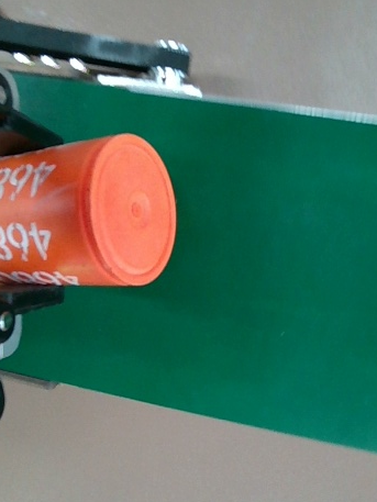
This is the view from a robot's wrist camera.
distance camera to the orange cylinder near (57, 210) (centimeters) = 11
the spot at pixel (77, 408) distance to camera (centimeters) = 31
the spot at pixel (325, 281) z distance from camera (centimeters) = 19
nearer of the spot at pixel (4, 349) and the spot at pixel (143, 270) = spot at pixel (143, 270)
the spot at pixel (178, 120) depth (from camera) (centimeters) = 19
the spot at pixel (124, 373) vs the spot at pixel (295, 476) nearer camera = spot at pixel (124, 373)
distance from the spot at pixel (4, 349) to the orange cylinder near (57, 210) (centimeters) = 10
